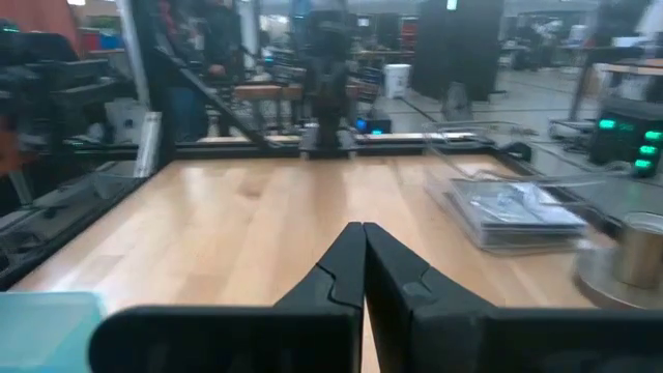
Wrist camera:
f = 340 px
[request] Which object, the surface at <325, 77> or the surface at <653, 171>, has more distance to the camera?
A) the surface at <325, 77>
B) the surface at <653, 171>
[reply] B
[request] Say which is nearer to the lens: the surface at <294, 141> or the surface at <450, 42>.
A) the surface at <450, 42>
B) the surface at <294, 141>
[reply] B
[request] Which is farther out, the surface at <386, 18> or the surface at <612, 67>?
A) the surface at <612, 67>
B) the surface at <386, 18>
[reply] B
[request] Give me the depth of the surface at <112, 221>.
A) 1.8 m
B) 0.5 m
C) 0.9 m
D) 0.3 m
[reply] B
